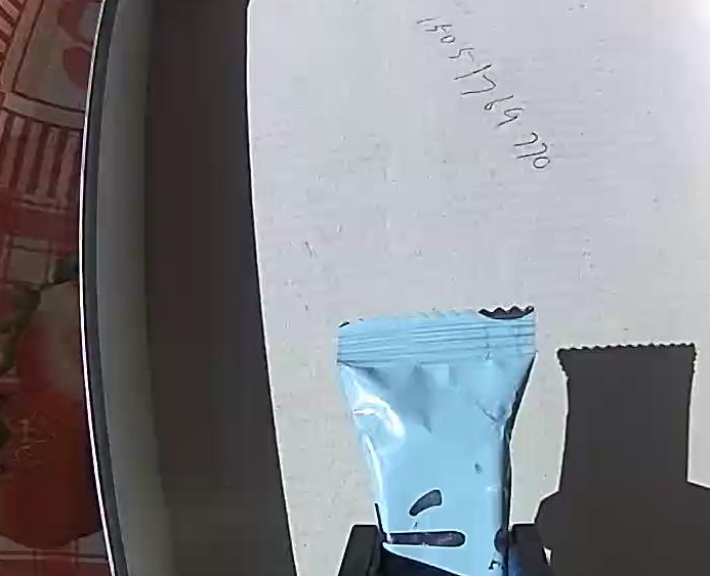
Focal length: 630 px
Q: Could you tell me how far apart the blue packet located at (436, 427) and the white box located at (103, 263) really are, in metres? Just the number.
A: 0.103
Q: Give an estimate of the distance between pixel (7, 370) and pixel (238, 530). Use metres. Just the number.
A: 0.086
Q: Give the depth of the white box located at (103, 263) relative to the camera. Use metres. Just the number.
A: 0.162
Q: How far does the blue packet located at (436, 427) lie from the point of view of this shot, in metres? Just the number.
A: 0.110
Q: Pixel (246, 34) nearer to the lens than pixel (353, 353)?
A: No.
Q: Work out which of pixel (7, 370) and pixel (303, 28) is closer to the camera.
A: pixel (7, 370)
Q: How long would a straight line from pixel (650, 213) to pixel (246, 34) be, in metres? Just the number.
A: 0.149
